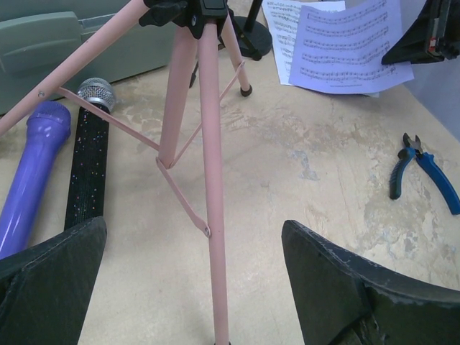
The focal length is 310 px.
Prompt: How far is the purple microphone at (29, 190) beyond where the jaws currently end, along the gripper axis? Answer in inches. Leave out the unit.
Response: 5

Prompt: What's the fingertip-to-target distance if the target is the black silver-headed microphone at (88, 158)? Answer in inches. Leave out the unit.
Response: 10

Prompt: Should the TCP slide left or right to align with the purple microphone at (29, 190)?
Response: left

